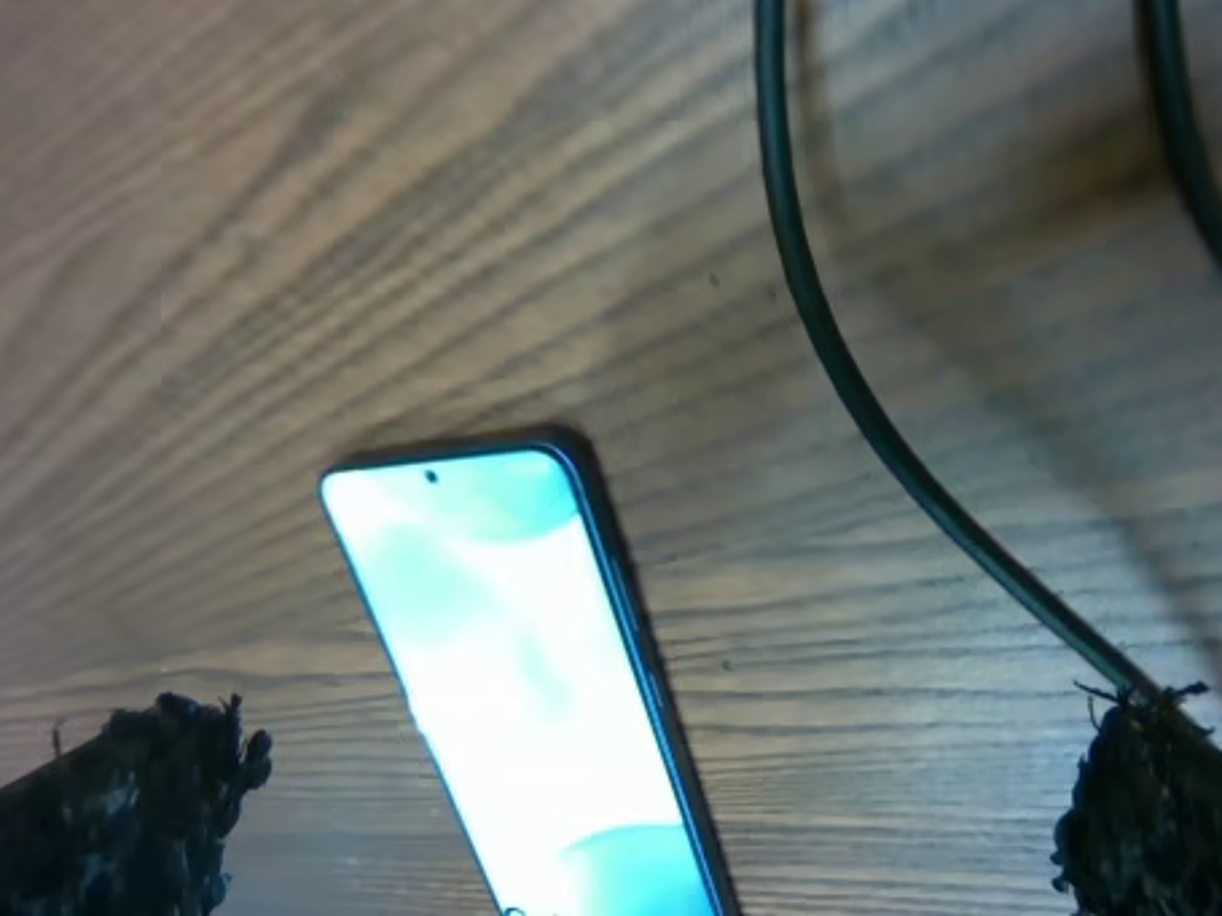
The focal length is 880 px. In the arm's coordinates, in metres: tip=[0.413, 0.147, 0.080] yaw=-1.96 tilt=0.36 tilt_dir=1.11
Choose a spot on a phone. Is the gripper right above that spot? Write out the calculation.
Phone: pixel (476, 525)
Spot straight below the gripper: (824, 448)
Error right in the picture ~ -0.076 m
Error up in the picture ~ -0.029 m
Picture right, in the arm's axes = (cos(yaw), sin(yaw)) = (cos(-1.96), sin(-1.96)) = (-0.379, -0.925)
Picture up, in the arm's axes = (-sin(yaw), cos(yaw)) = (0.925, -0.379)
Move = error right * picture right + error up * picture up = -0.076 * (-0.379, -0.925) + (-0.029) * (0.925, -0.379) = (0.002, 0.081) m
New position = tip + move = (0.413, 0.147) + (0.002, 0.081) = (0.415, 0.228) m
Distance to move = sqrt(0.002**2 + 0.081**2) = 0.081 m
Lined up (within 0.02 m)? 0.081 >= 0.02, so no
